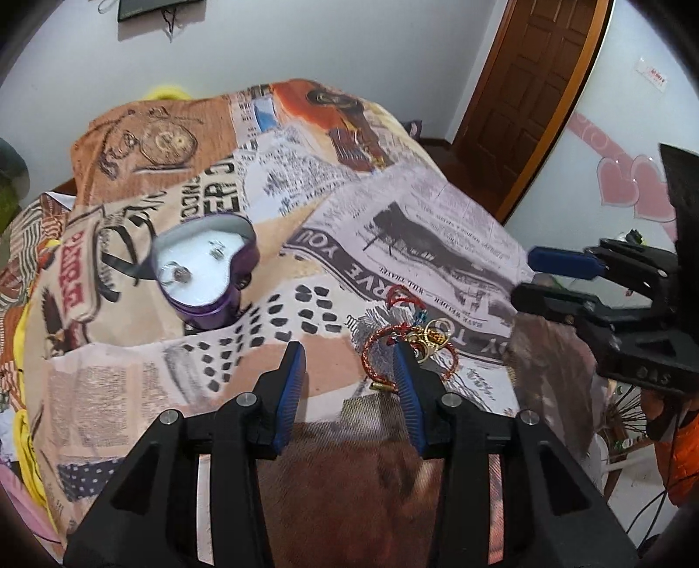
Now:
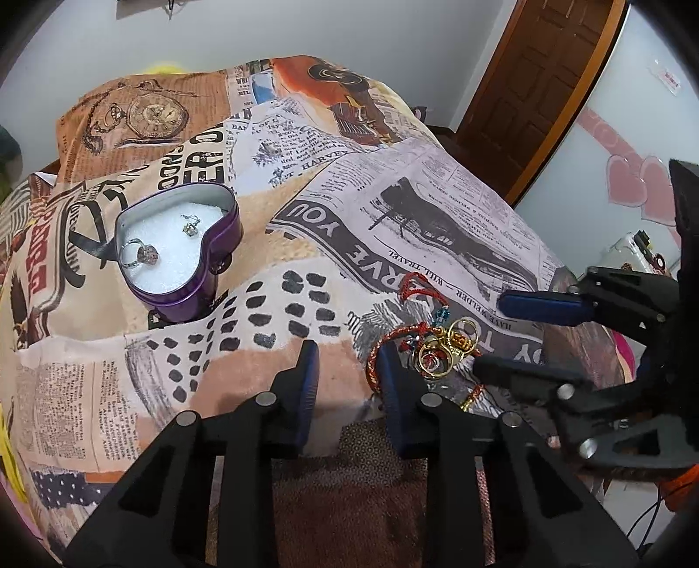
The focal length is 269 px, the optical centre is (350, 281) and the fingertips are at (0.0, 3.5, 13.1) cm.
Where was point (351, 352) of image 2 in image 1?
[350, 344]
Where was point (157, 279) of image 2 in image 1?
[191, 294]
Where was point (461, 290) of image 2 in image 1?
[439, 297]
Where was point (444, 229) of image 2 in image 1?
[428, 246]
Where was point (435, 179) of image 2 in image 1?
[422, 200]
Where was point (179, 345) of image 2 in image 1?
[211, 347]
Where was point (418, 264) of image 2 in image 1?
[403, 277]
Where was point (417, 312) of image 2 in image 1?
[400, 315]
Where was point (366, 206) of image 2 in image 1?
[361, 231]
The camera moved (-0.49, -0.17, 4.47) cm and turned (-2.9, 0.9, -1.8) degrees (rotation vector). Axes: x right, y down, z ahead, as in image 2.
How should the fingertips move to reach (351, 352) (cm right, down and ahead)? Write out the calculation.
In image 1: (350, 344)
Lens distortion: small
Corrected for the turn = (350, 344) rotated by (2.9, -0.9, 1.8) degrees = (344, 330)
Disparity in y = 330 - 352 = -22 px
Pixels from centre = 330 - 281 = 49 px
Depth = (focal length · move down - pixels from centre · move ahead) / disparity = (269 · (-0.17) - 49 · 4.47) / (-22) = (-45.73 - 219.03) / (-22) = -264.76 / (-22) = 12.0 cm
Right of the camera = (x - centre x) · depth / focal length = (351 - 350) · 12.0 / 269 = 0.0 cm
Down from the camera = (y - centre y) · depth / focal length = (352 - 281) · 12.0 / 269 = 3.2 cm
Offset = (right, down, depth) - fingertips = (0.0, 3.2, 12.0) - (0.0, 3.5, 13.1) = (0.0, -0.3, -1.1) cm
Between the fingers? yes
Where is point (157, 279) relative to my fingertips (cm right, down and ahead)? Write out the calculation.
In image 1: (191, 294)
Lens distortion: too large to triangulate
Depth ≈ 13.4 cm
Right of the camera ≈ -11.8 cm
Down from the camera ≈ -0.1 cm
Offset = (right, down, depth) - fingertips = (-11.8, -0.1, 13.4) - (0.0, 3.5, 13.1) = (-11.8, -3.6, 0.3) cm
Between the fingers? no
